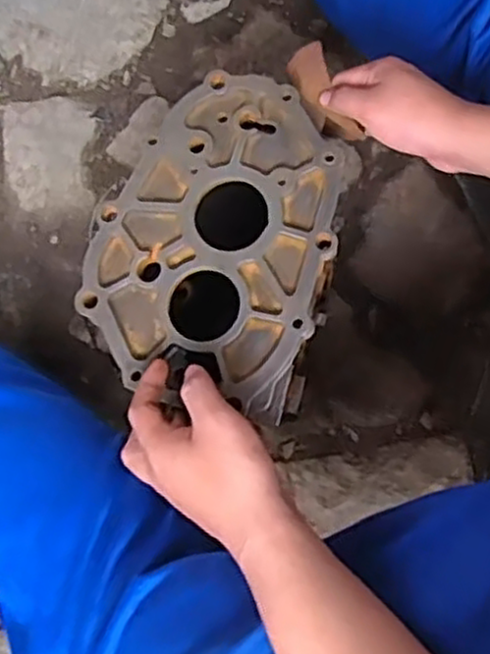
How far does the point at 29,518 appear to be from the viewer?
623mm

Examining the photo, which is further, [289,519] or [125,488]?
[125,488]

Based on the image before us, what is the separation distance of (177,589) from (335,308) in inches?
15.58

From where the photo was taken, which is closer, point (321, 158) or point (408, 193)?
point (321, 158)

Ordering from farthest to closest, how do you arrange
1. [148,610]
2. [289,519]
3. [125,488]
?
[125,488] > [148,610] > [289,519]

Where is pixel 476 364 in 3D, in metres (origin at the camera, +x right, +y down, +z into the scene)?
(0.257, 0.041, 0.822)

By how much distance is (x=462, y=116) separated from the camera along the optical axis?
52.9 centimetres

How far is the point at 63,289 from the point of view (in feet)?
2.968

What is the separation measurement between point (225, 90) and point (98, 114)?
0.334 m

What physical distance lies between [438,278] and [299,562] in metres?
0.446

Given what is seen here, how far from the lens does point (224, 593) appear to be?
1.711 ft

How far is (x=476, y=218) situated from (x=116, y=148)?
1.415 ft

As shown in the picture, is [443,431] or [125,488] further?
[443,431]

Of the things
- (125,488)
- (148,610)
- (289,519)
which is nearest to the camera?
(289,519)

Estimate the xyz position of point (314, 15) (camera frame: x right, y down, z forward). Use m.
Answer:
(0.086, -0.392, 0.892)

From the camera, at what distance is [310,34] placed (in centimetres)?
88.6

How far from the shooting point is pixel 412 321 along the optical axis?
833mm

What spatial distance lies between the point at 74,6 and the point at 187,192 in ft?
1.468

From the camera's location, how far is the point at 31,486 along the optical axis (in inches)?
24.79

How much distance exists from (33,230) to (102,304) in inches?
13.22

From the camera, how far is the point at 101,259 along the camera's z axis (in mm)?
628

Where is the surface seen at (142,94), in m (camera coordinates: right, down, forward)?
(-0.125, -0.285, 0.902)

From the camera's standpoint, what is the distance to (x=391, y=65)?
56.0 cm
